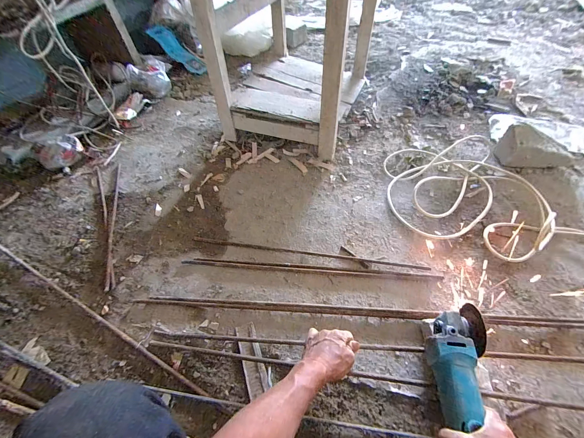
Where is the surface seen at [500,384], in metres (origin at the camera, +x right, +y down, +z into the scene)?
(0.411, 0.326, 0.513)

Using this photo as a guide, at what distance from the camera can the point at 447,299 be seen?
24.52 inches

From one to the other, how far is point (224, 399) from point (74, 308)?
47.0 cm

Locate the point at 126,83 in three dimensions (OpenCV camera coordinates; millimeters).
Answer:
(-804, -658, 1271)

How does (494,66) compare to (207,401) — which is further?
(494,66)

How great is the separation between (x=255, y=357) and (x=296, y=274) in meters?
0.213

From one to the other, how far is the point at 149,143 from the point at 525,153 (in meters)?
1.377

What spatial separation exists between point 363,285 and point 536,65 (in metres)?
1.624

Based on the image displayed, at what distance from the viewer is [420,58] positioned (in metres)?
1.433

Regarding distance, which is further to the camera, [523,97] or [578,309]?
[523,97]

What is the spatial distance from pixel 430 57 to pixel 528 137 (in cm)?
86.9

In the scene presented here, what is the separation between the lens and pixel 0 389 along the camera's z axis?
1.849ft

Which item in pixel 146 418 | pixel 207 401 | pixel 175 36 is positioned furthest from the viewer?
pixel 175 36

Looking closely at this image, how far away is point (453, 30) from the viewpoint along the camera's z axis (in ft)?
5.564

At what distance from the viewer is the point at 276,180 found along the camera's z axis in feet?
3.003

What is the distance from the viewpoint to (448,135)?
3.346ft

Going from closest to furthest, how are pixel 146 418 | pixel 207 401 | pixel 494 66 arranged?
pixel 146 418 < pixel 207 401 < pixel 494 66

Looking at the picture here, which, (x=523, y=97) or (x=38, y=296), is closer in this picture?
(x=38, y=296)

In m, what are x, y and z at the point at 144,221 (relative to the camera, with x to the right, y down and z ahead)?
(-0.470, 0.008, 0.830)

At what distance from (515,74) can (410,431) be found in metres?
1.631

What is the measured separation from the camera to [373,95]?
1.240 m

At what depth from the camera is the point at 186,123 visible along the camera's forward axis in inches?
46.22

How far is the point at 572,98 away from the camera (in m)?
1.158
